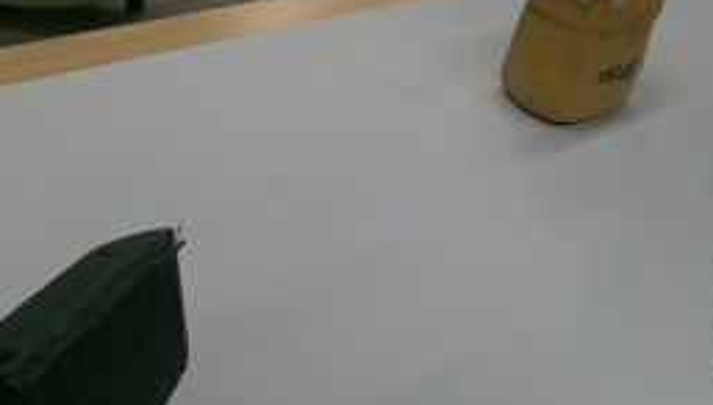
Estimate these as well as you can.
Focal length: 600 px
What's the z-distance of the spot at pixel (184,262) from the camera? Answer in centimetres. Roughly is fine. 26
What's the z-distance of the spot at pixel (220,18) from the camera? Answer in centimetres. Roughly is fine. 48
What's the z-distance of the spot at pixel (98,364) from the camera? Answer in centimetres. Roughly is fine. 7
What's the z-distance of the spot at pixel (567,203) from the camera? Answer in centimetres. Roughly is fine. 30
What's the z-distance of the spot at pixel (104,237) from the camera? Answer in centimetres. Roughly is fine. 27
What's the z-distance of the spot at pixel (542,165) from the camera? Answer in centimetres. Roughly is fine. 32
